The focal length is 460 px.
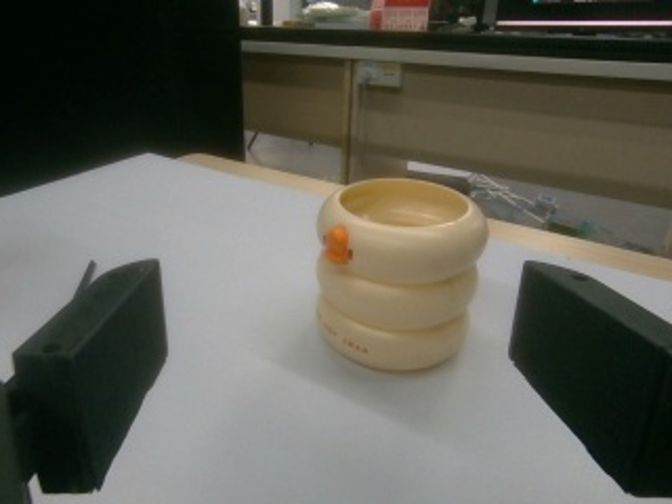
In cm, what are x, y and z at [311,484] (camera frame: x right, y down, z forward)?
(-1.2, 11.5, 22.5)

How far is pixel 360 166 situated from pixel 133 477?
1.769 metres

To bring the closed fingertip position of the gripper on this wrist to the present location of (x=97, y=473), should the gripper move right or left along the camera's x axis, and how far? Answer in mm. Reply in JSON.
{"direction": "left", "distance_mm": 35}

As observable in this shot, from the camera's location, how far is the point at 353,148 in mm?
1866

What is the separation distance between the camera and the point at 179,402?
0.867ft

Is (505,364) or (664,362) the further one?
(505,364)

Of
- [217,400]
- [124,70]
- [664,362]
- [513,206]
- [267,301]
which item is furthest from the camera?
[513,206]

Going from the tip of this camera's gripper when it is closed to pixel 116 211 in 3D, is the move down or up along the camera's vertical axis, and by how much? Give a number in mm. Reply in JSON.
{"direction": "up", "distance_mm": 53}

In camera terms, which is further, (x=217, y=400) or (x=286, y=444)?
(x=217, y=400)

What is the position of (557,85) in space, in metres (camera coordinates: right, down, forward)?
(0.682, -0.518, 1.473)

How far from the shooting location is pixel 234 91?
1.467 m

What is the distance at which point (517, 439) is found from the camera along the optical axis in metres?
0.257

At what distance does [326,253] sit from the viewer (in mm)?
270

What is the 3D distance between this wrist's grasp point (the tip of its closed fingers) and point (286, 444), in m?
0.166

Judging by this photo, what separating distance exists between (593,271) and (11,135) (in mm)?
1342

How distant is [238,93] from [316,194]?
41.82 inches

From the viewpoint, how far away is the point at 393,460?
240 mm

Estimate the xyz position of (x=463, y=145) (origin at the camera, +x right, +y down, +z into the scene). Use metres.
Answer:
(0.452, -0.382, 1.687)

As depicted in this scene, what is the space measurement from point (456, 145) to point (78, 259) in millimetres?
1511

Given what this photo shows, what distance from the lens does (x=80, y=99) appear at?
4.175ft

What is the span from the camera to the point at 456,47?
3.572 feet

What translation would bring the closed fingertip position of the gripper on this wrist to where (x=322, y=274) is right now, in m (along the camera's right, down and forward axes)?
(-0.008, 0.007, 0.177)

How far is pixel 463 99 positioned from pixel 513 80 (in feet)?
0.541

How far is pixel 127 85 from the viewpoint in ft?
4.546

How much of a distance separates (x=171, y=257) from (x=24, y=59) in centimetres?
109.4

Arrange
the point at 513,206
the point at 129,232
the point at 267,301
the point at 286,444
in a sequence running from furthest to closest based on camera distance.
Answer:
the point at 513,206 → the point at 129,232 → the point at 267,301 → the point at 286,444

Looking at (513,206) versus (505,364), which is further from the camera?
(513,206)
